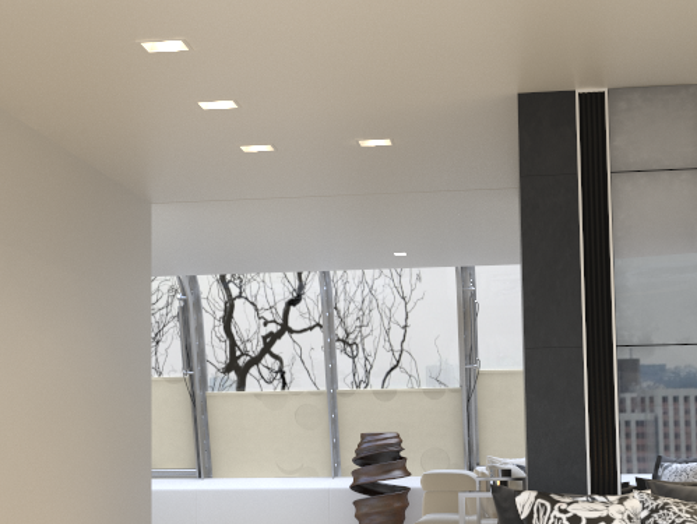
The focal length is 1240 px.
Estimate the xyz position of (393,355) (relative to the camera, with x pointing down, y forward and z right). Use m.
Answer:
(1.07, 14.09, 0.51)

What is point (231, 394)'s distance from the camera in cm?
1432

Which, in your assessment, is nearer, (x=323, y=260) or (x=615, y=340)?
(x=615, y=340)

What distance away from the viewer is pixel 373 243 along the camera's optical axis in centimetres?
1114

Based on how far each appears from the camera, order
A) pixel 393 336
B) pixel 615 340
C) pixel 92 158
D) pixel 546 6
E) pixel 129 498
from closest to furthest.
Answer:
pixel 546 6 < pixel 615 340 < pixel 92 158 < pixel 129 498 < pixel 393 336

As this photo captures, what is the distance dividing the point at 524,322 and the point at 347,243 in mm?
4992

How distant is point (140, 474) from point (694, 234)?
432cm

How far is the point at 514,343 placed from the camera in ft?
45.6

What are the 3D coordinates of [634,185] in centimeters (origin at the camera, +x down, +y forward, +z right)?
(-38, 626, 144)

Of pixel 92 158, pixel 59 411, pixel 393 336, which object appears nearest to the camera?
pixel 59 411

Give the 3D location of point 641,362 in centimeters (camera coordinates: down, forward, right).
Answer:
(50, 613, 145)

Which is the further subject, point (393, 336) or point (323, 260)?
point (393, 336)

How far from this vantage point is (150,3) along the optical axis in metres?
5.04

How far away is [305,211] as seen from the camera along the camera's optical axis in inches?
376

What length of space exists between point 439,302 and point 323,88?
7.86m

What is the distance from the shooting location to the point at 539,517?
5424 mm

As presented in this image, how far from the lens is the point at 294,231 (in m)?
10.4

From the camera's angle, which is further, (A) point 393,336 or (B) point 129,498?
(A) point 393,336

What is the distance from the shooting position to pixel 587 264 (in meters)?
6.24

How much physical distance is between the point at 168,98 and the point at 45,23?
1.22 meters

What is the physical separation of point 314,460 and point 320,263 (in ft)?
10.1

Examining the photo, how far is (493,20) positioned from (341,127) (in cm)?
188

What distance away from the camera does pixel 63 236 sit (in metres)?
7.34
